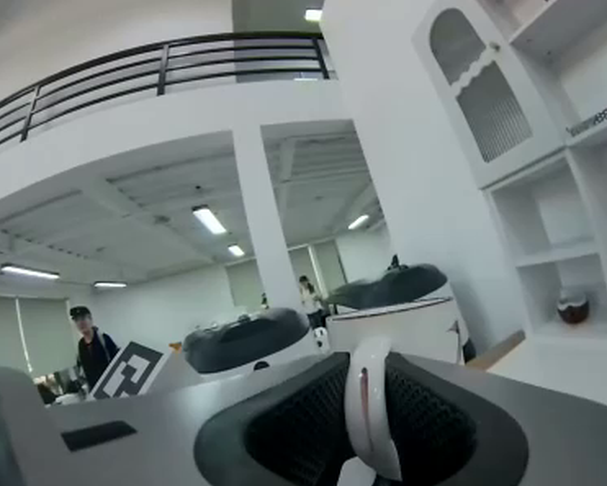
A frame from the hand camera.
[request] Tell me if pixel x=375, y=328 is nearer to the camera than 0.55 feet. (yes/no)
[reply] Yes.
[request] Give me the depth of the small dark bowl at x=571, y=313.
[reply] Around 1.5 feet.
[request] Is the distance from the camera to pixel x=157, y=120 smaller than the distance from the camera to pixel x=290, y=318? (yes/no)
[reply] No.
